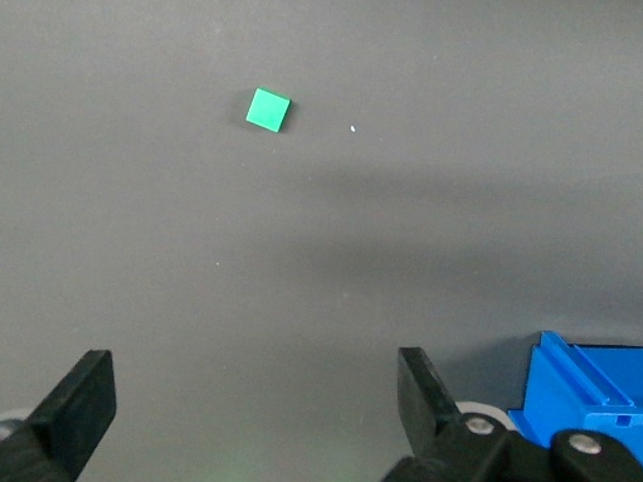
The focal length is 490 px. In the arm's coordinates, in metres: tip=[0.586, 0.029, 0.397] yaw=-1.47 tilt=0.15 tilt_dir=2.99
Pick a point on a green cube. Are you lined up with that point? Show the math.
Green cube: at (268, 108)
Going straight down, the gripper lands at: (292, 168)
Gap right in the image ≈ -0.022 m
Gap up in the image ≈ 0.069 m
Image right, in the arm's axes = (cos(yaw), sin(yaw)) = (cos(-1.47), sin(-1.47)) = (0.101, -0.995)
Image up, in the arm's axes = (-sin(yaw), cos(yaw)) = (0.995, 0.101)
Move = gap right * image right + gap up * image up = -0.022 * (0.101, -0.995) + 0.069 * (0.995, 0.101) = (0.066, 0.029) m
Target = tip + move = (0.586, 0.029) + (0.066, 0.029) = (0.652, 0.058) m
Distance to move = sqrt(0.066^2 + 0.029^2) = 0.072 m
Lined up (within 0.02 m)? 0.072 >= 0.02, so no
